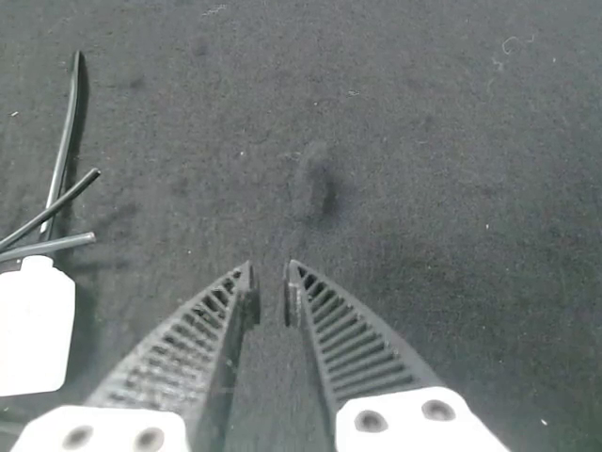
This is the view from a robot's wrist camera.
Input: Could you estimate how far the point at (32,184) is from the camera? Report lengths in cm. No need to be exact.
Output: 22 centimetres
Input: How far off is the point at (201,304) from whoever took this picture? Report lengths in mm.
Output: 111 millimetres
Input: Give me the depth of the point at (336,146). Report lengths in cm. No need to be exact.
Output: 22 centimetres
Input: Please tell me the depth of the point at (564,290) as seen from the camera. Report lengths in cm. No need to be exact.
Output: 18 centimetres
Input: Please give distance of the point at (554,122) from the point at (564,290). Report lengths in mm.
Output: 84 millimetres
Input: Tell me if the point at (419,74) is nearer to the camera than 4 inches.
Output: no
